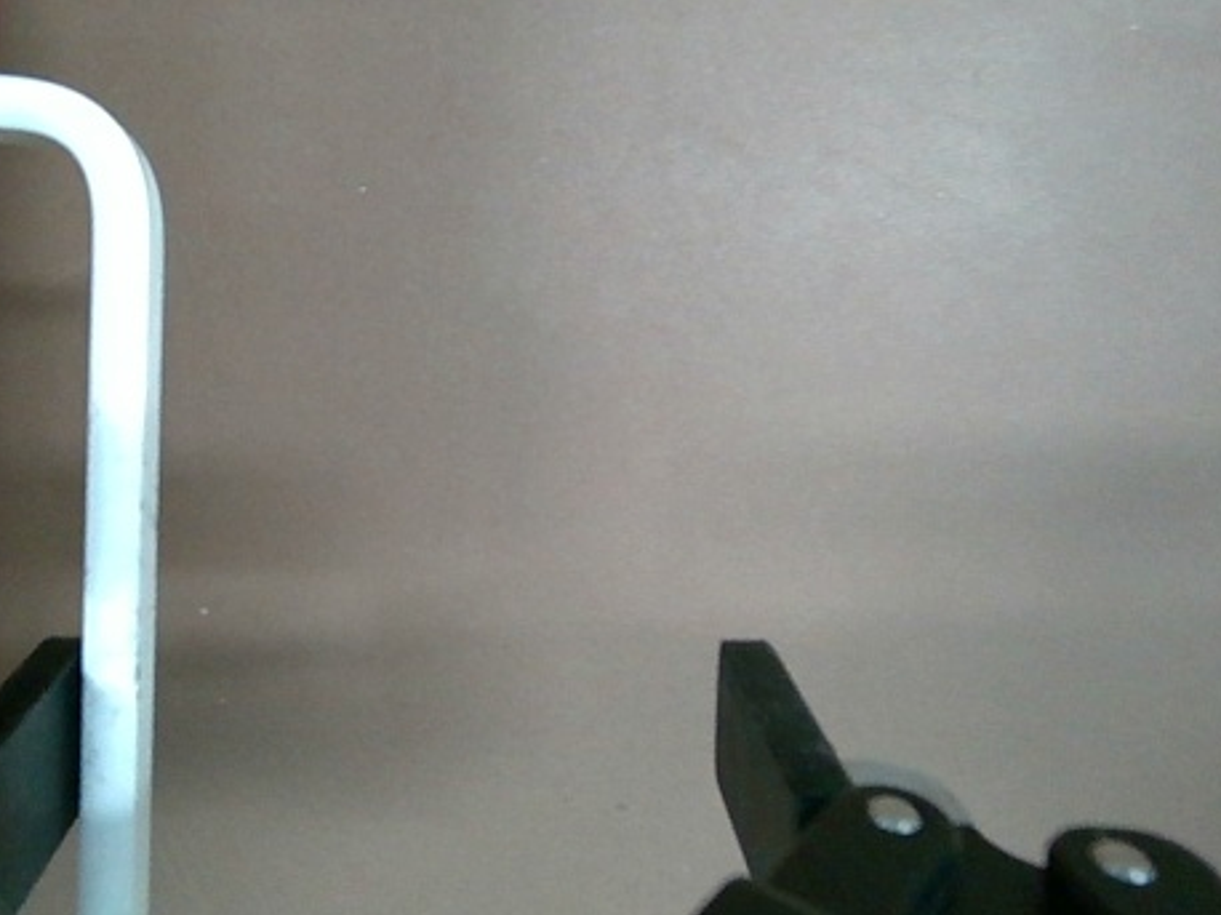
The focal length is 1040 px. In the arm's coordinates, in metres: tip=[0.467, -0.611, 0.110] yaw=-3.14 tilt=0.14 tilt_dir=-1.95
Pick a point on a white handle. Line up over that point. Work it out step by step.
White handle: pixel (115, 457)
Spot straight below the gripper: (418, 552)
Offset right in the image ~ -0.038 m
Offset up in the image ~ 0.042 m
Image right, in the arm's axes = (cos(yaw), sin(yaw)) = (cos(-3.14), sin(-3.14)) = (-1.000, -0.002)
Image up, in the arm's axes = (-sin(yaw), cos(yaw)) = (0.002, -1.000)
Move = offset right * image right + offset up * image up = -0.038 * (-1.000, -0.002) + 0.042 * (0.002, -1.000) = (0.038, -0.042) m
Goal = tip + move = (0.467, -0.611) + (0.038, -0.042) = (0.505, -0.653) m
Distance to move = sqrt(0.038**2 + (-0.042)**2) = 0.057 m
Already lined up (within 0.02 m)? 0.057 >= 0.02, so no
